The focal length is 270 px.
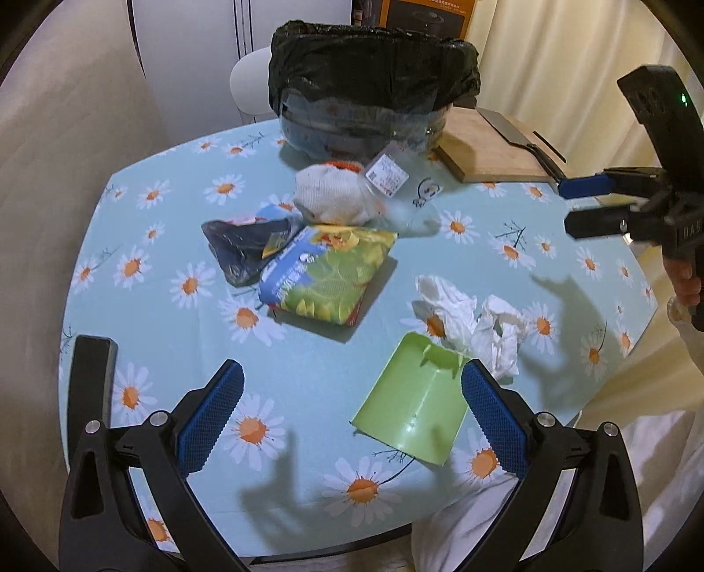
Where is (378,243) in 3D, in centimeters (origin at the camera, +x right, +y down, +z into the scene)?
(2.4, -3.8, 23.3)

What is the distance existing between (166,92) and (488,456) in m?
1.567

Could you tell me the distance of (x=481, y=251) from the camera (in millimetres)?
286

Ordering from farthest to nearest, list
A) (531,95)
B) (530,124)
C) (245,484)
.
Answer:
(530,124) → (531,95) → (245,484)

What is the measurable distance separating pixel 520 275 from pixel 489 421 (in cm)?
25.2

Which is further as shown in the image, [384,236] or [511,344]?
[384,236]

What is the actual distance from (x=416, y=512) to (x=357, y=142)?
0.361m

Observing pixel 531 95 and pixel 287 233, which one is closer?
pixel 287 233

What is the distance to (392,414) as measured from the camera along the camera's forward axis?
0.627ft

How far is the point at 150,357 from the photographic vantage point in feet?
0.659

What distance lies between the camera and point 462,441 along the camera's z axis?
0.185 metres

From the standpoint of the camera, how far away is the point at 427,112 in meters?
0.238

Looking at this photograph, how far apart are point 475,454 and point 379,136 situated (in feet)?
1.062

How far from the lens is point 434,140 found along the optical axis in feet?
1.012

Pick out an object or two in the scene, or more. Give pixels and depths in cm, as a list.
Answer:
- lined bin [372,75]: 19.4 cm
- table [145,282]: 23.9 cm
- flattened green cup [412,407]: 19.7 cm

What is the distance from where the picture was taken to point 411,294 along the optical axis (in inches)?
9.94

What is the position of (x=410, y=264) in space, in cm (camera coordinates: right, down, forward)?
(6.0, -2.3, 26.9)

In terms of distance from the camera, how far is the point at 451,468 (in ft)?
0.569
